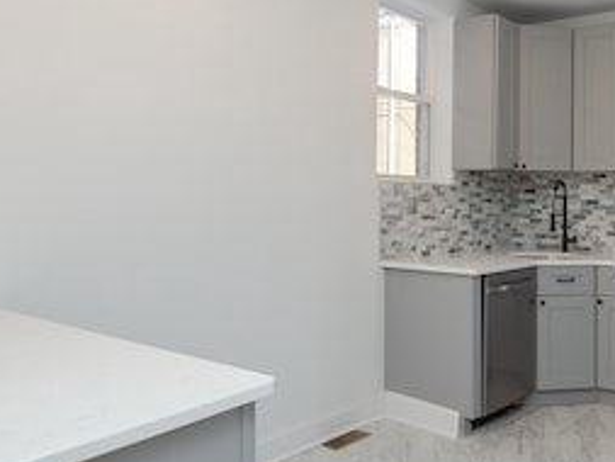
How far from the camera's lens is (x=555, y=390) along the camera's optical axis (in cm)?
414

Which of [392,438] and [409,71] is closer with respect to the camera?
[392,438]

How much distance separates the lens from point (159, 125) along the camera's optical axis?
9.84 ft

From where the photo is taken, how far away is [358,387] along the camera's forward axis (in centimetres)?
391

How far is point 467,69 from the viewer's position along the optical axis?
4.49 metres

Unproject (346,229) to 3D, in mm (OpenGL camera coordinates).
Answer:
(225, 2, -3820)

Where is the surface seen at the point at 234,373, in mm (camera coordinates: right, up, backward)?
(-141, -296, -1514)

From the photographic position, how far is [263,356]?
3392 millimetres

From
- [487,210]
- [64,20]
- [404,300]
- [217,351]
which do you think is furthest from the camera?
[487,210]

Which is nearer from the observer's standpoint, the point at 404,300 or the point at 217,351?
the point at 217,351

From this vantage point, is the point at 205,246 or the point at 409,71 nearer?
the point at 205,246

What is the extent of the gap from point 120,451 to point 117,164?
5.75 feet

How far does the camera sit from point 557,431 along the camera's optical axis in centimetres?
370

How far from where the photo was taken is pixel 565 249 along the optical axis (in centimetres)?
487

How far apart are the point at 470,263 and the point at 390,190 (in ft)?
2.04

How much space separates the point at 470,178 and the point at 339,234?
4.42 feet

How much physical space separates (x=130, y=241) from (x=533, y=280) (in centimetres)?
234

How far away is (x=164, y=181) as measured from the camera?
302cm

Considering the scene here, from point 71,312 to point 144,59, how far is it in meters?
1.00

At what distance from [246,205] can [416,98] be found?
1649 millimetres

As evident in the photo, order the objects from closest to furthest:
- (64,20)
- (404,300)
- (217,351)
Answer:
1. (64,20)
2. (217,351)
3. (404,300)

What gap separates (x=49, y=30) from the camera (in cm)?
269

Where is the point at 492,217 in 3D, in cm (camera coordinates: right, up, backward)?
(130, 9, -489)
